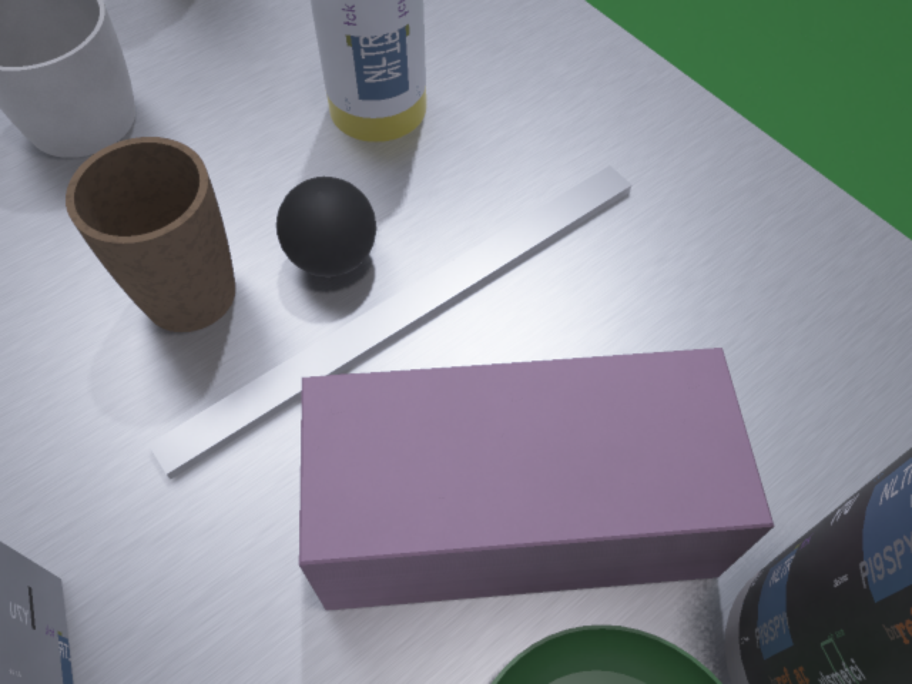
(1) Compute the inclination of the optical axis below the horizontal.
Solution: 59 degrees
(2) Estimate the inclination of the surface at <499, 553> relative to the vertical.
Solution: 2 degrees
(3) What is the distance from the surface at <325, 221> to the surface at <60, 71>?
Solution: 13.0cm
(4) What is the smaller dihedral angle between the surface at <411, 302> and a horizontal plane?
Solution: 0 degrees
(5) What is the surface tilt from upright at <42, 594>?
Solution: 0 degrees
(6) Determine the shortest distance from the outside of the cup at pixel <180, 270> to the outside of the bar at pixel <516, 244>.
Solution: 3.4cm
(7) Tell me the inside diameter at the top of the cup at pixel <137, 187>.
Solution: 4.2cm
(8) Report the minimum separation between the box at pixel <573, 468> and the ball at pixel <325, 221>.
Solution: 6.8cm
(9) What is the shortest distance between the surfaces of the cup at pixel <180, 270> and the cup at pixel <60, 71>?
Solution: 6.6cm
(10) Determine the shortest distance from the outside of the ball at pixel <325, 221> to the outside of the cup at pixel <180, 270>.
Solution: 1.9cm
